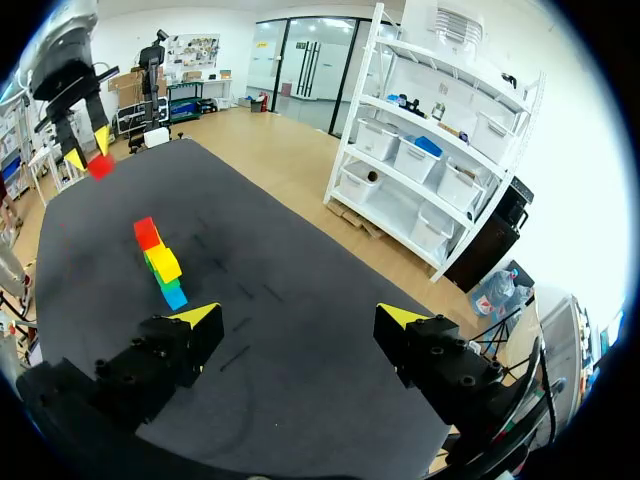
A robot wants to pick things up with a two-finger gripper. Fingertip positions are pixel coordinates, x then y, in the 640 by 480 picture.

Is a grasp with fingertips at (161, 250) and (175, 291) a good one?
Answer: No

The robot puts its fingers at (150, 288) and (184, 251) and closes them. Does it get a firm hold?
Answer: Yes

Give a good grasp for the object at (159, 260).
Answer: [[138, 258], [170, 241]]

